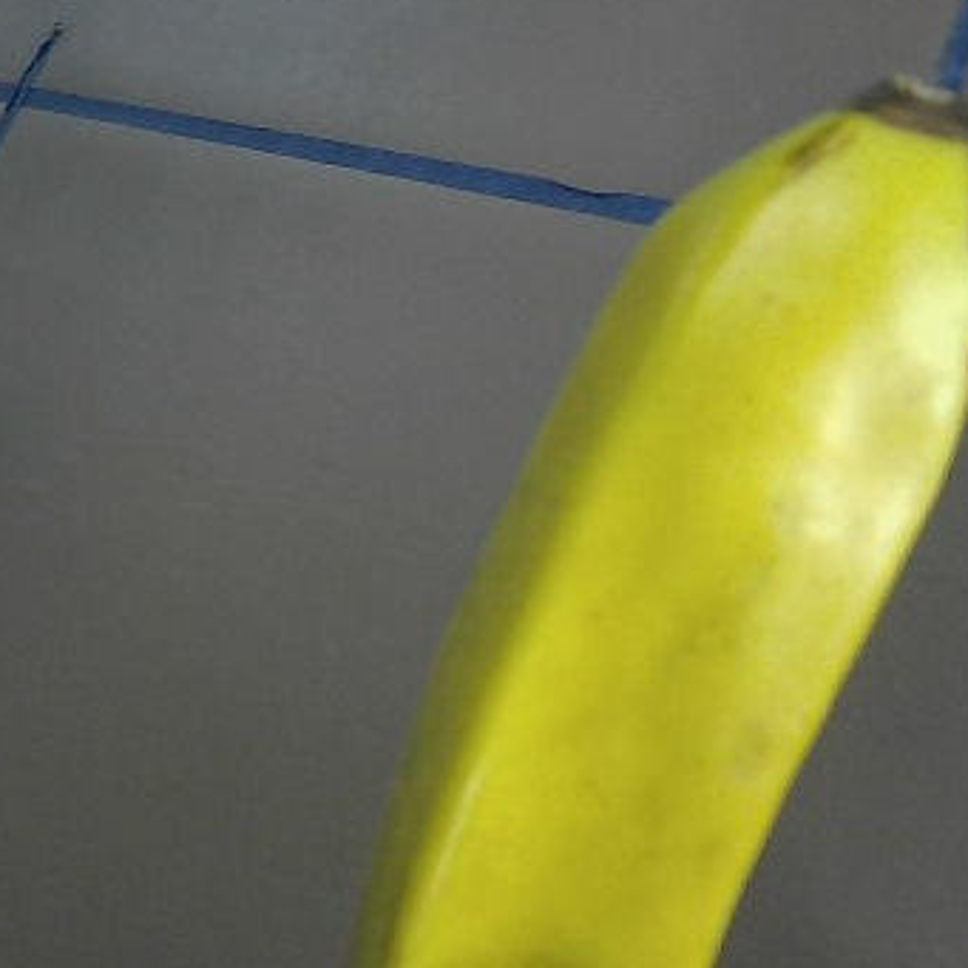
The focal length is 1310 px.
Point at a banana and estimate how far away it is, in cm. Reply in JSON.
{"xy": [702, 540], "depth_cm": 12.1}
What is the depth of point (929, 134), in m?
0.136
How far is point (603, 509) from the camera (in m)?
0.127
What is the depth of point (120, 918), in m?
0.421
